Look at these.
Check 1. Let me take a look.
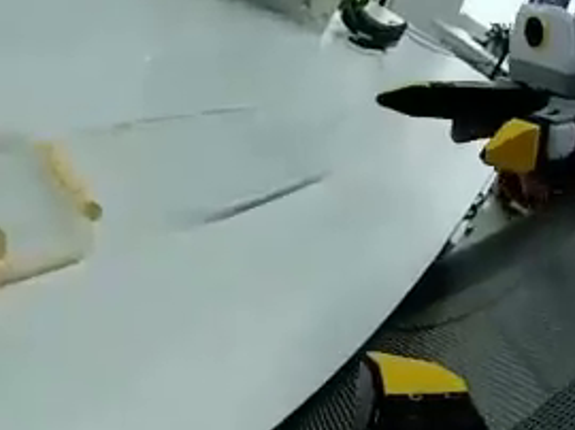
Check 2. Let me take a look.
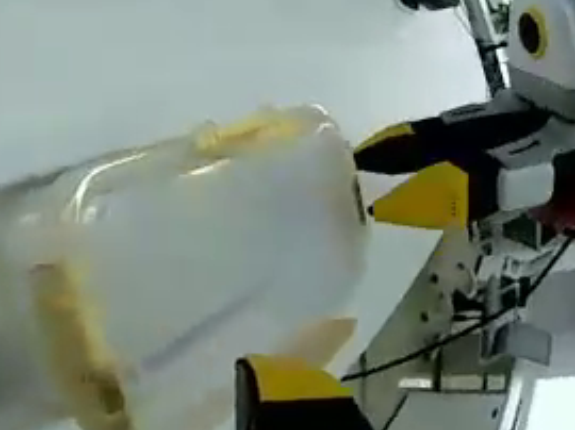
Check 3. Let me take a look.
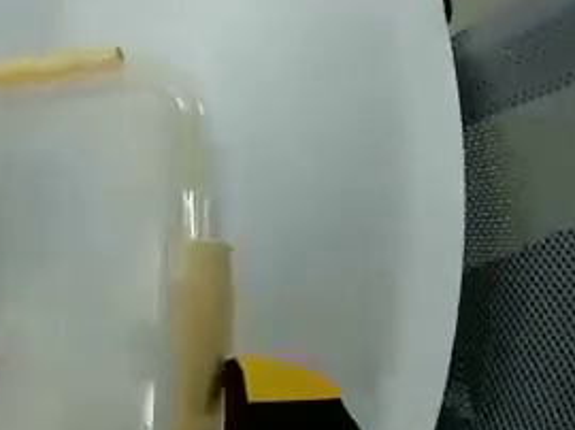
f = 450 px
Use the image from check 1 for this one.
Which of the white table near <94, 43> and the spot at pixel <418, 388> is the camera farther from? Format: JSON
{"estimate": "white table near <94, 43>"}
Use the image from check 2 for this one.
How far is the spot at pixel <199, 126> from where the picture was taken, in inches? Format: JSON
{"estimate_in": 9.9}
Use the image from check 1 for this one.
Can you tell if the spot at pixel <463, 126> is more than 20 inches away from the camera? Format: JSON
{"estimate": false}
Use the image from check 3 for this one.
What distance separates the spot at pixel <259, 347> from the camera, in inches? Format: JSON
{"estimate_in": 7.5}
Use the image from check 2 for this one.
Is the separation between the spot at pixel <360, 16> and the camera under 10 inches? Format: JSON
{"estimate": false}
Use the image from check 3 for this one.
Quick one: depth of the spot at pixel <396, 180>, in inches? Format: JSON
{"estimate_in": 8.2}
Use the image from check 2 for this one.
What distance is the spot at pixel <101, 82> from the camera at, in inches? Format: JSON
{"estimate_in": 7.8}
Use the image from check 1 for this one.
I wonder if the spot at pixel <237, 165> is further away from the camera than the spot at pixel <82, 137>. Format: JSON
{"estimate": true}
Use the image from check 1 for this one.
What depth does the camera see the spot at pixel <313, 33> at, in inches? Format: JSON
{"estimate_in": 32.4}
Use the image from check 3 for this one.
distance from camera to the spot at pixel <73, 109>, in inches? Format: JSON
{"estimate_in": 7.6}
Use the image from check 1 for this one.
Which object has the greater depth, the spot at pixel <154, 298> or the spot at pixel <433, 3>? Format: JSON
{"estimate": "spot at pixel <433, 3>"}
